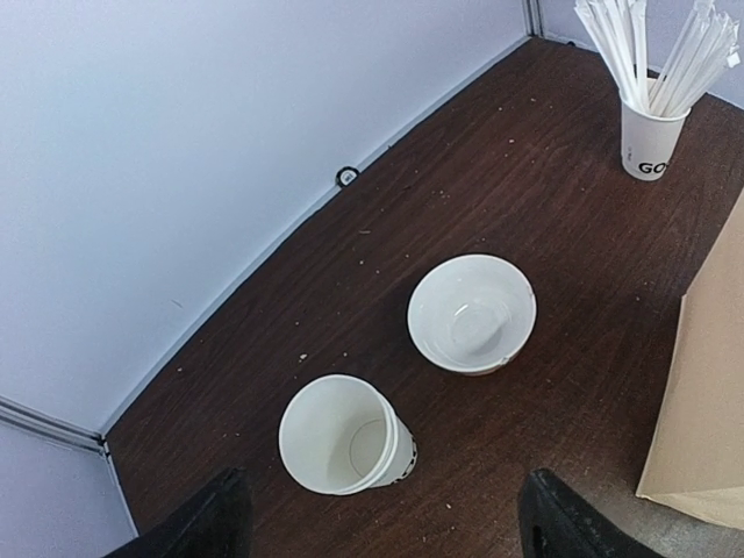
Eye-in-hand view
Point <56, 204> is 10.8 inches above the table.
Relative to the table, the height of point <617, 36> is 7.2 inches.
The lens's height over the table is 14.8 inches.
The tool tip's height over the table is 10.8 inches.
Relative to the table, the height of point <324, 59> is 6.9 inches.
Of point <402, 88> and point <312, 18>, point <402, 88> is lower.
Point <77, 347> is 4.8 inches above the table.
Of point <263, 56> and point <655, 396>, point <655, 396> is lower.
